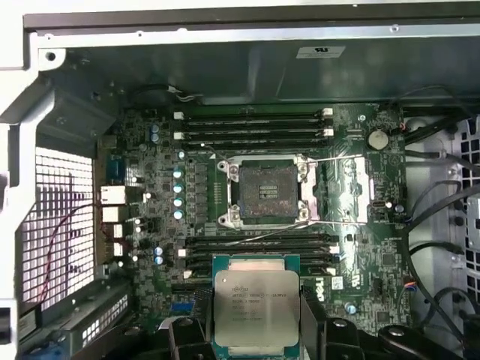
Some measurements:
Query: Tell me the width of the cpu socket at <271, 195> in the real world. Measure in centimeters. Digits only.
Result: 8.5
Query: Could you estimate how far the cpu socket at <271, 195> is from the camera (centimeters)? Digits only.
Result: 30.4
